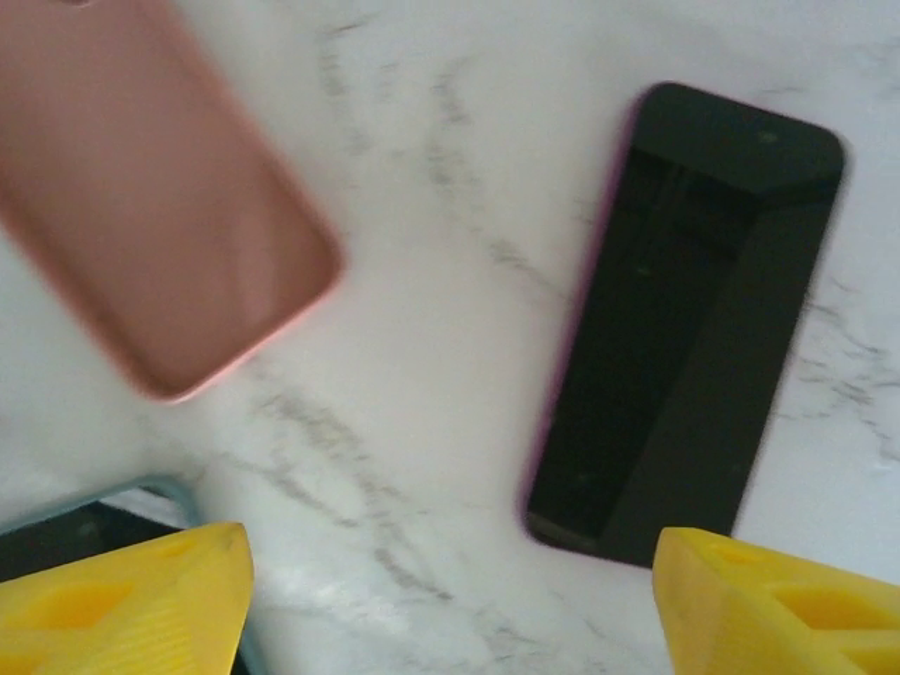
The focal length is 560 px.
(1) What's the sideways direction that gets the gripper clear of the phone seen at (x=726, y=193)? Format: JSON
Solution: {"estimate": "left"}
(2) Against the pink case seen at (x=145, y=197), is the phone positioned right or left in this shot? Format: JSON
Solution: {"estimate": "right"}
